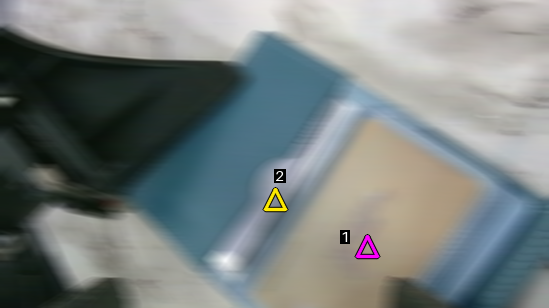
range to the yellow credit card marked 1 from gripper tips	49 mm.
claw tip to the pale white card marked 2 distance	62 mm.
